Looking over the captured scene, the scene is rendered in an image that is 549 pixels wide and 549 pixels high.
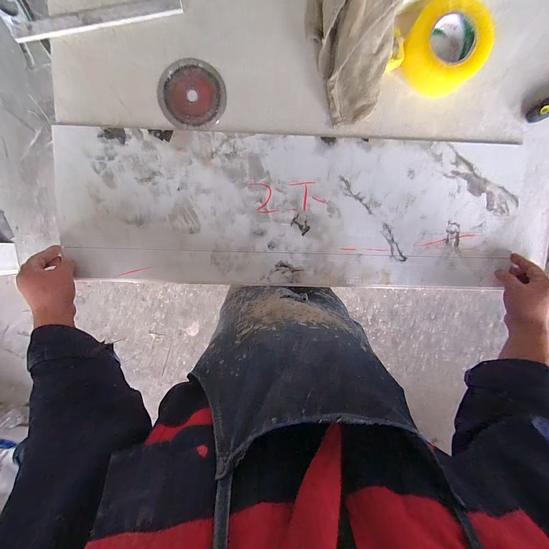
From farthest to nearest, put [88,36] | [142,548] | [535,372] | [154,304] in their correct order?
1. [154,304]
2. [88,36]
3. [535,372]
4. [142,548]

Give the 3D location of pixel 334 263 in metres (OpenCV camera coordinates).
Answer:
(0.121, -0.022, 0.491)

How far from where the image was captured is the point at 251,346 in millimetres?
351

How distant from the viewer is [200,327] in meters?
1.422

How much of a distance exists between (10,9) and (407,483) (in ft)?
3.321

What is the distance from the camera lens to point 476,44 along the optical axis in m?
0.414

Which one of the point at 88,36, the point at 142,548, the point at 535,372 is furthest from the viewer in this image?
the point at 88,36

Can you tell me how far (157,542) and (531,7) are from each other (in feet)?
3.023

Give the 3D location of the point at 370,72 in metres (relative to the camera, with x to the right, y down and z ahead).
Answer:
(0.161, -0.341, 0.411)

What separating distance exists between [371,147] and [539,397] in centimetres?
49.1

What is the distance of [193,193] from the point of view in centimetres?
46.7

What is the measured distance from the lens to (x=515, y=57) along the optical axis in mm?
462

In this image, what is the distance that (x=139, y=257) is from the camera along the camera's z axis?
0.478 meters

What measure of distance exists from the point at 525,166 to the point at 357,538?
67.6 centimetres

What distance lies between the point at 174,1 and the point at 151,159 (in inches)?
10.45

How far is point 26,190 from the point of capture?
133.9 centimetres

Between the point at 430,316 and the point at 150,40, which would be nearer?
the point at 150,40

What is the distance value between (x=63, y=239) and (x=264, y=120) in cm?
44.2

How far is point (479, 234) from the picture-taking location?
49.4 centimetres

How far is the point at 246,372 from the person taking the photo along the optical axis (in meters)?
0.295

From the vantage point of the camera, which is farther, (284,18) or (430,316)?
(430,316)

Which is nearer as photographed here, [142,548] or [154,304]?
[142,548]

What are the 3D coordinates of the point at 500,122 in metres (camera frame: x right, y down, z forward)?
(0.448, -0.301, 0.483)
